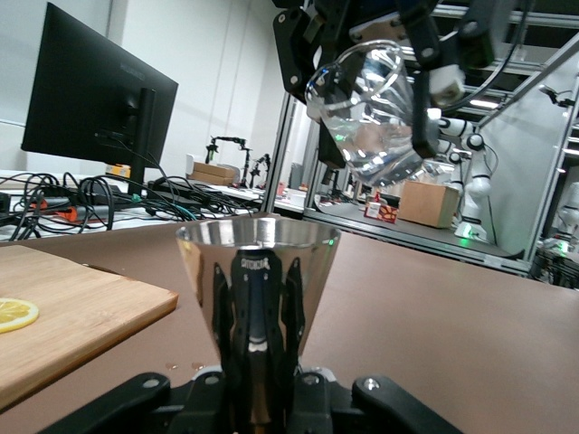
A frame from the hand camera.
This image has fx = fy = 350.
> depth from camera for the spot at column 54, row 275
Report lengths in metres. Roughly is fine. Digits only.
0.38
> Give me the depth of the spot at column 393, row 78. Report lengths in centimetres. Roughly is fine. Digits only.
23
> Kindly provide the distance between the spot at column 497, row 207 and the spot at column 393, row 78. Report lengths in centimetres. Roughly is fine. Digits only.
253
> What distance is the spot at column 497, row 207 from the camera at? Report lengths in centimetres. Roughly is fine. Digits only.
238
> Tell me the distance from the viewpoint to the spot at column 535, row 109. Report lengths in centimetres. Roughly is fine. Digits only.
218
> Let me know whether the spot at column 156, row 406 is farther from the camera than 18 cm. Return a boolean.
False
